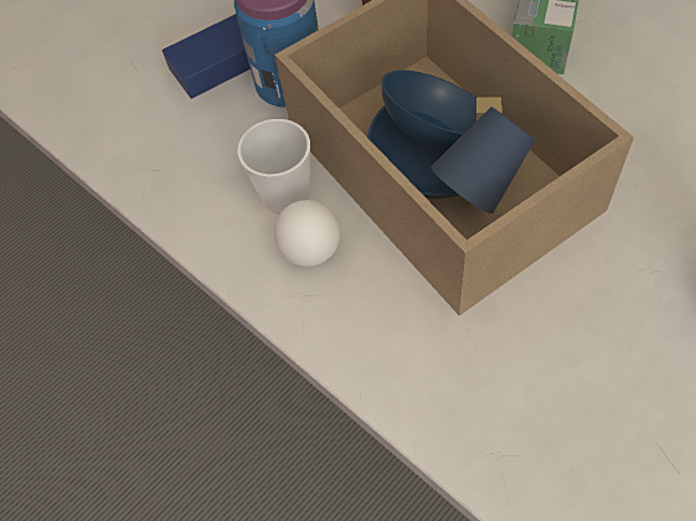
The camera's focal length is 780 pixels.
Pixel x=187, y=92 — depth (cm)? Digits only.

93.1

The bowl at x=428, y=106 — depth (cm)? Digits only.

85.4

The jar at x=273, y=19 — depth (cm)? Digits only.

80.3

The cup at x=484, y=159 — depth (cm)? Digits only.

71.2

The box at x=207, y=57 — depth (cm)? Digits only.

92.4

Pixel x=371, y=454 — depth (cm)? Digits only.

153.6

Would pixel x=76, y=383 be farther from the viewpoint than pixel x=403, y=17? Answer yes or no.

yes

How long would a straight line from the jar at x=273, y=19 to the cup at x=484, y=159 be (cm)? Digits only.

26.9

